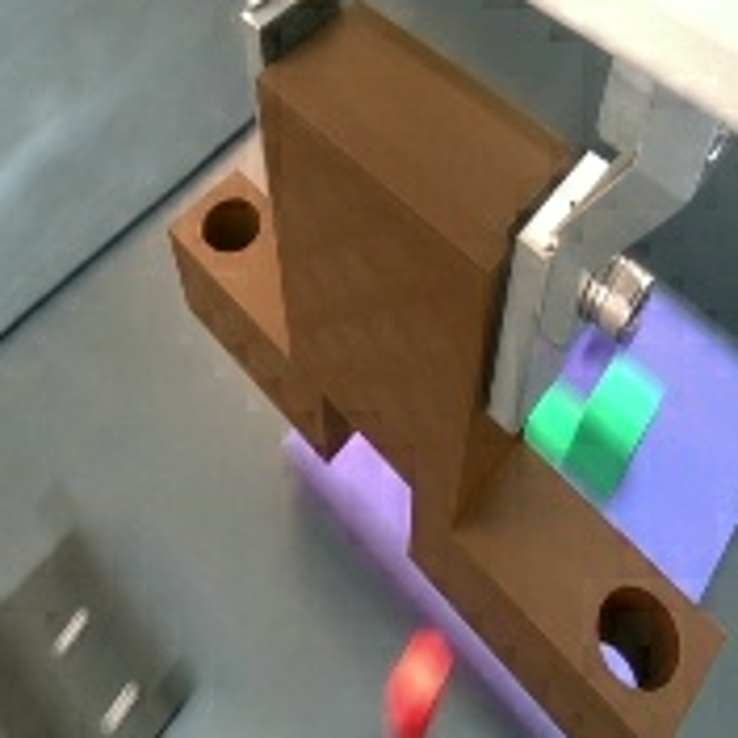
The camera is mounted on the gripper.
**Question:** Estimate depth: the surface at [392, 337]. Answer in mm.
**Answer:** about 144 mm

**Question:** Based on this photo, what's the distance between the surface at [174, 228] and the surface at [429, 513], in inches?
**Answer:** about 4.6 in

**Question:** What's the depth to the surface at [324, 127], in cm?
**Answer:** about 12.9 cm

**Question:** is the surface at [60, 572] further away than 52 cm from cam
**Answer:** no

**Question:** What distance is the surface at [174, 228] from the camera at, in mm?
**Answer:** about 223 mm

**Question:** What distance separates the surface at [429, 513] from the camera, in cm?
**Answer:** about 17.3 cm

